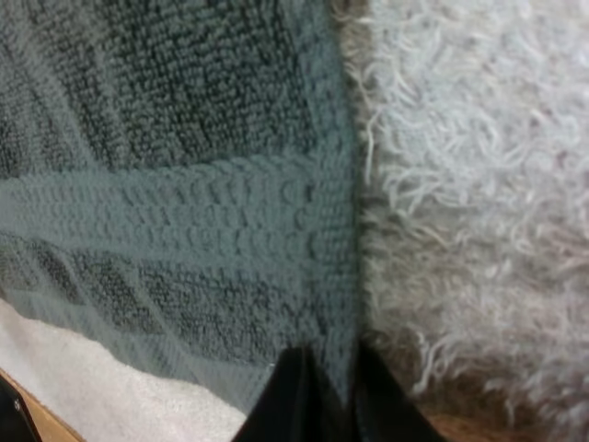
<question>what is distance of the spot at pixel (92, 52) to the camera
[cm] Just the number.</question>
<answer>13.8</answer>
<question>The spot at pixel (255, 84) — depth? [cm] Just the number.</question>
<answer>10.8</answer>
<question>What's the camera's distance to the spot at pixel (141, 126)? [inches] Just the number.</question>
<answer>5.4</answer>
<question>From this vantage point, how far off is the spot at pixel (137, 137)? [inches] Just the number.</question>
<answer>5.6</answer>
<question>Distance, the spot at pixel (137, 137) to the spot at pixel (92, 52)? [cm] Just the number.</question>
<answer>2.3</answer>
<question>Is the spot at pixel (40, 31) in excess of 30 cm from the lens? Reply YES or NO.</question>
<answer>NO</answer>
